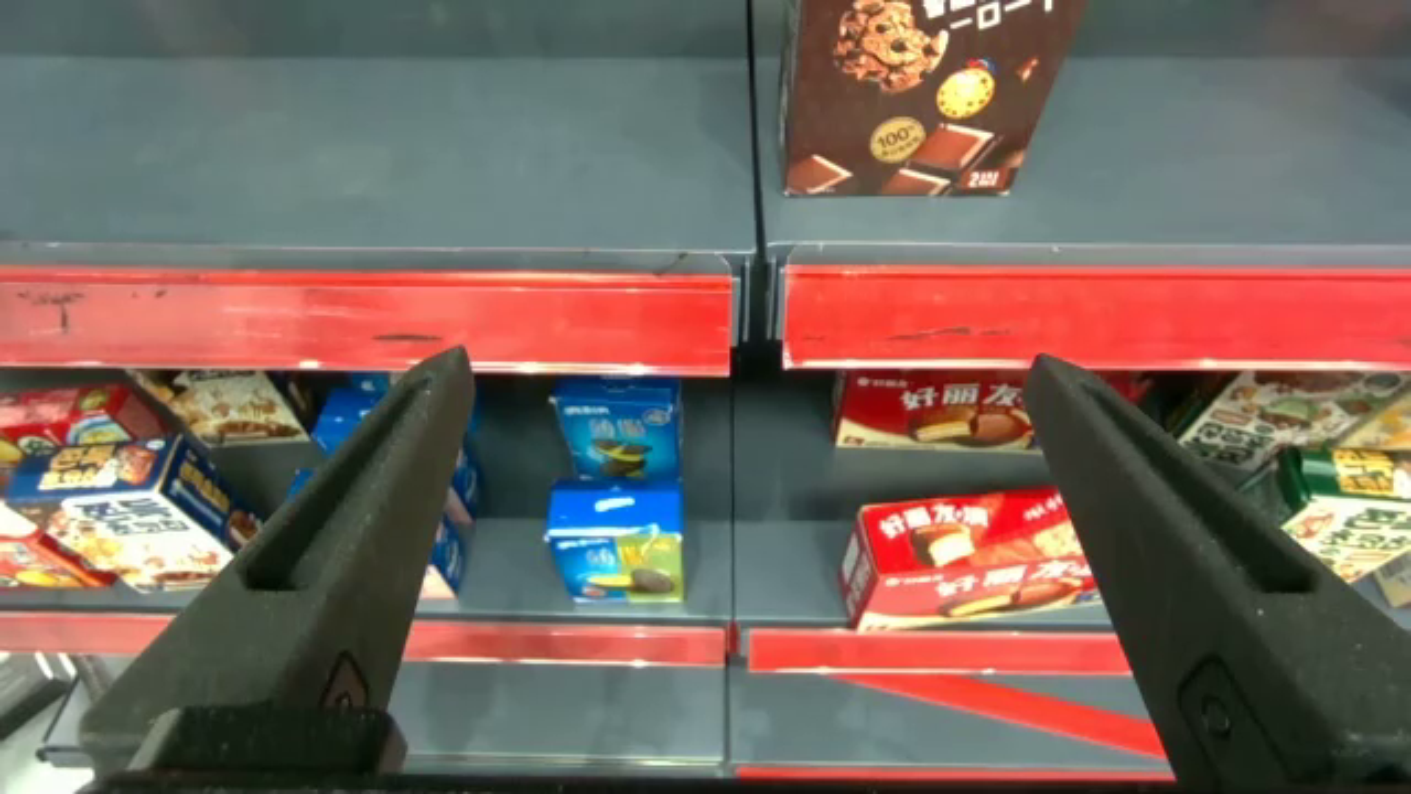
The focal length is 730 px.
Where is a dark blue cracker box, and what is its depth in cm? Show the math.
Position in the image: (620, 411)
Edge pixels: (563, 428), (680, 428)
Apparent span = 680 − 563 = 117 px
Physical span ≈ 9.3 cm
Distance from the camera = focal length × physical span / apparent span = 730 × 9.3 / 117 = 58.0 cm
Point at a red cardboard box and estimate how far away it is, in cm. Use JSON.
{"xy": [957, 559], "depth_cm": 49.1}
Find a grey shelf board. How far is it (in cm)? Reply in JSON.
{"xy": [1218, 153], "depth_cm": 29.0}
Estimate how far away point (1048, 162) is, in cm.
28.9
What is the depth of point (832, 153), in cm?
26.3
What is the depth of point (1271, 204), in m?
0.270
